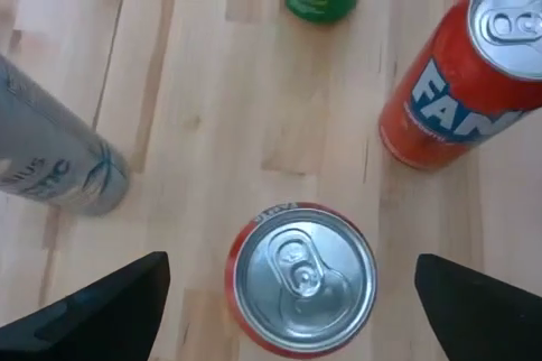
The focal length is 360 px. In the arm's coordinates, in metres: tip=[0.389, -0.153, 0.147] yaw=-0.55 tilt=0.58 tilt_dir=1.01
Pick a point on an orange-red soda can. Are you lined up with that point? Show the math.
Orange-red soda can: pixel (299, 279)
Where the gripper would land: (286, 273)
Error right in the picture ≈ 0.005 m
Error up in the picture ≈ -0.002 m
Picture right, in the arm's axes = (cos(yaw), sin(yaw)) = (cos(-0.55), sin(-0.55)) = (0.853, -0.523)
Picture up, in the arm's axes = (-sin(yaw), cos(yaw)) = (0.523, 0.853)
Move = error right × picture right + error up × picture up = 0.005 × (0.853, -0.523) + (-0.002) × (0.523, 0.853) = (0.003, -0.004) m
Goal = tip + move = (0.389, -0.153) + (0.003, -0.004) = (0.392, -0.157) m
Length of the move = √(0.003² + (-0.004)²) = 0.005 m
Lined up (within 0.02 m)? 0.005 < 0.02, so yes
